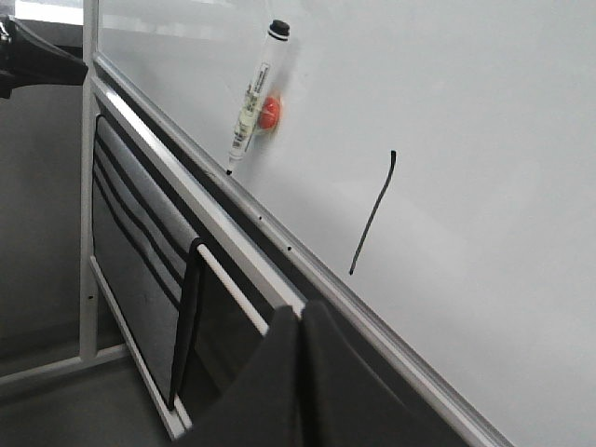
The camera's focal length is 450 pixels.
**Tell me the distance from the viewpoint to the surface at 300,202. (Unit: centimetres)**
36 cm.

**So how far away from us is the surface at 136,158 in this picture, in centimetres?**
68 cm.

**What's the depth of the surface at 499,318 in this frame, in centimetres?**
23 cm.

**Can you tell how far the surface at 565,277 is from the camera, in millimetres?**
208 mm.

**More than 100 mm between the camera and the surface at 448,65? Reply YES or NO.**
YES.

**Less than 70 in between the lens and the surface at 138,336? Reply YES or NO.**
YES.

